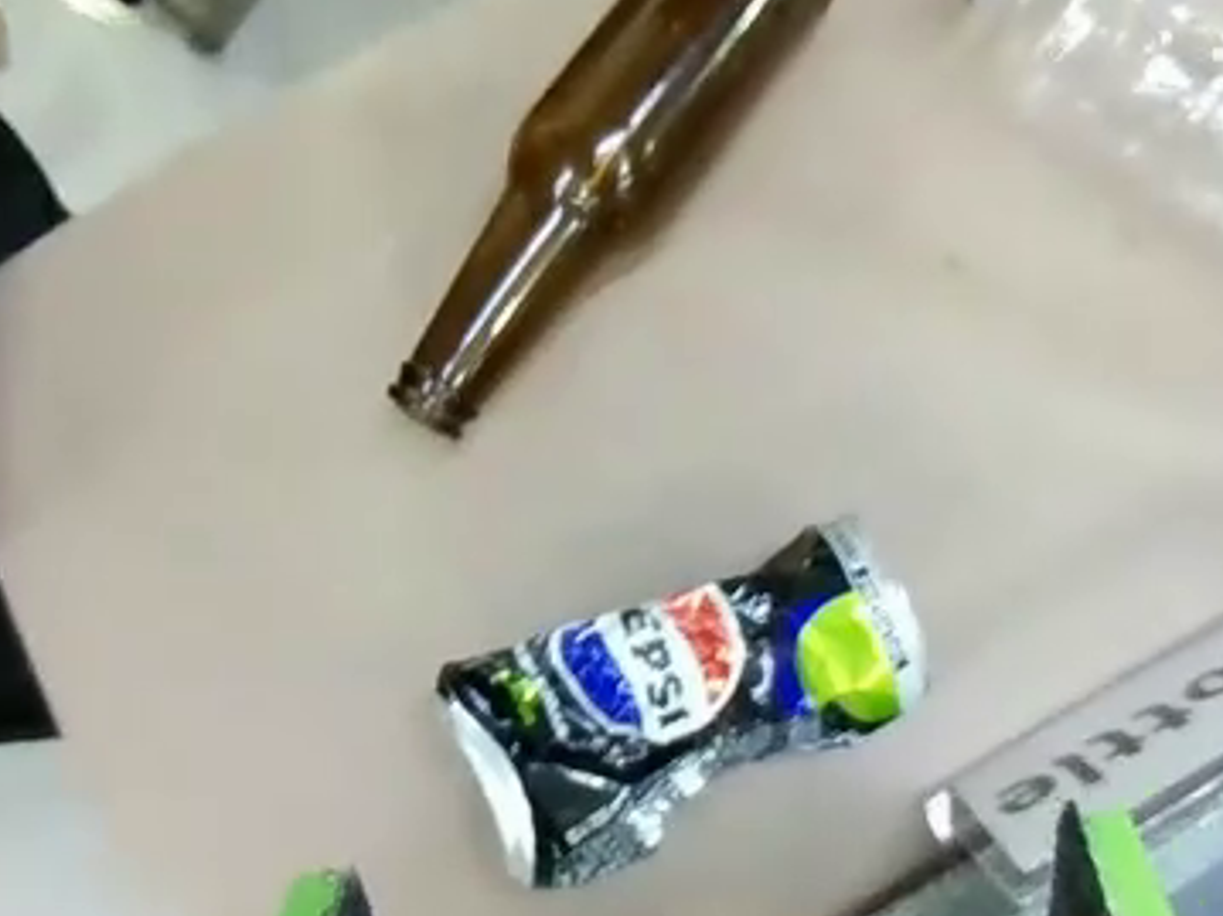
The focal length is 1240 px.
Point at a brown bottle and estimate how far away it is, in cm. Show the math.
Location: (638, 114)
Opposite edges: (536, 108), (662, 207)
Apparent size = √((662 - 536)² + (207 - 108)²) = 160 px
Actual size ≈ 4.6 cm
Depth = focal length × actual size / apparent size = 1240 × 4.6 / 160 = 35.6 cm
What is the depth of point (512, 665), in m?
0.32
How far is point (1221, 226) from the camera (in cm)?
34.0
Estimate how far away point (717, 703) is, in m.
0.31
